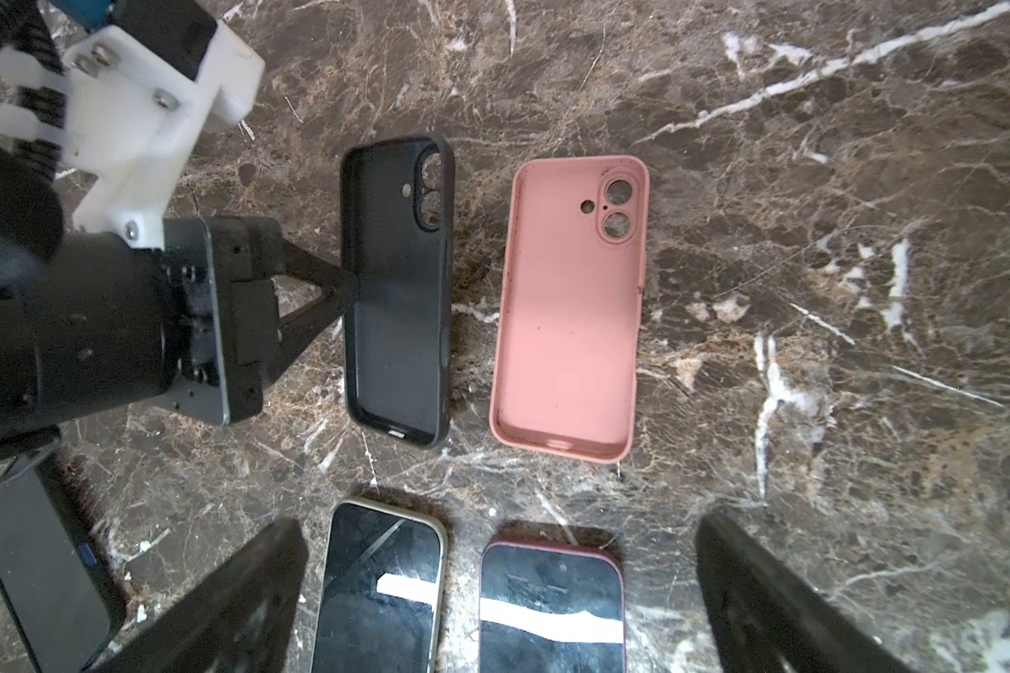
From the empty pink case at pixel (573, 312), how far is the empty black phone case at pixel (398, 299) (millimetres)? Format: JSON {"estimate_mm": 96}
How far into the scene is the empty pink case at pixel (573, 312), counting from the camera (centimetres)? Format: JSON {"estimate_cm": 22.0}
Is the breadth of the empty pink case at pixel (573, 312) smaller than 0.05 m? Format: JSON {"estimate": false}
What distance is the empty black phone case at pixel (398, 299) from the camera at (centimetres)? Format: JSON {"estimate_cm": 22.2}
